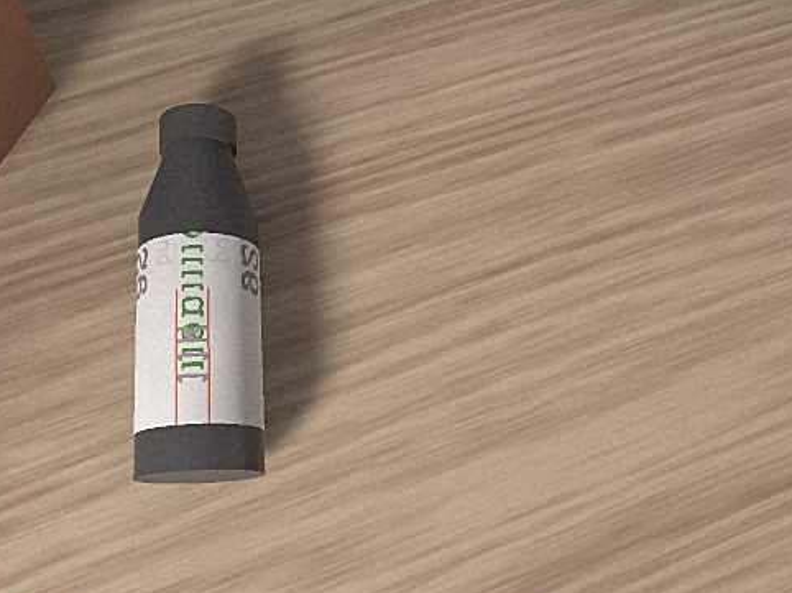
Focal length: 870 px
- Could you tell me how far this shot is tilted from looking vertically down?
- 19 degrees
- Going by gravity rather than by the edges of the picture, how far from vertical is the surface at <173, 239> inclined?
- 71 degrees
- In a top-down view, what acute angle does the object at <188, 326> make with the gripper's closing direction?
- 86 degrees
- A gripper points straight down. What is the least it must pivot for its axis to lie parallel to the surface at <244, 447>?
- 45 degrees
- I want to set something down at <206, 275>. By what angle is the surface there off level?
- 11 degrees
